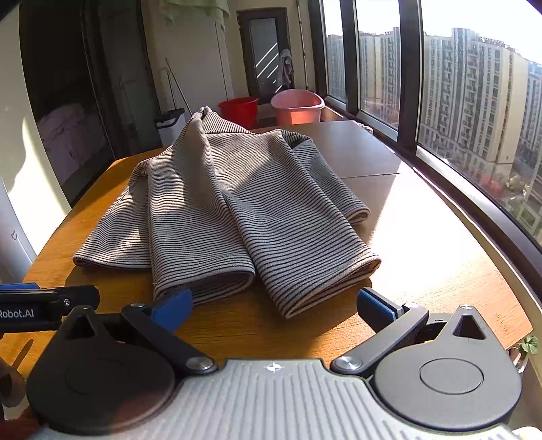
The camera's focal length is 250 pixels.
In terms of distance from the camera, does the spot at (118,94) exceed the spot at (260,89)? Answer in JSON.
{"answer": false}
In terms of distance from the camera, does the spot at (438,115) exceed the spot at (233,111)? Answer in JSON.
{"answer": false}
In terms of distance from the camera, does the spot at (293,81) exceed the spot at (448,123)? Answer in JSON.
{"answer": true}
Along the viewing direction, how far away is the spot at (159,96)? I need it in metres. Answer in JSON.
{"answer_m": 1.89}
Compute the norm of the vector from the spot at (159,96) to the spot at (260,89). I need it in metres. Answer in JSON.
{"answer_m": 0.96}
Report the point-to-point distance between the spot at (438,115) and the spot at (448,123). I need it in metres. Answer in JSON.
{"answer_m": 0.07}
